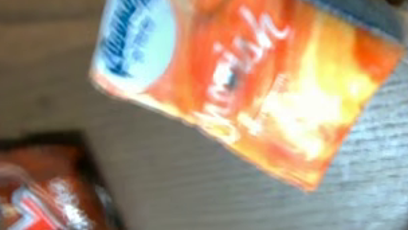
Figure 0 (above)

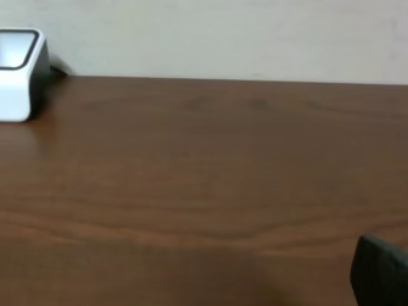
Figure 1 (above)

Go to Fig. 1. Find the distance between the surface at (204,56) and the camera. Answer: 59.0 cm
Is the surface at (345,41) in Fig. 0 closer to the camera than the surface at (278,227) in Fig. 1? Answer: yes
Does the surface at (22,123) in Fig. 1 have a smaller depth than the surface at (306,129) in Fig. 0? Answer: no
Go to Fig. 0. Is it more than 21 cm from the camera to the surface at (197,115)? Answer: no
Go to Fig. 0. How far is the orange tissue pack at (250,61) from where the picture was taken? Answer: 9.2 cm
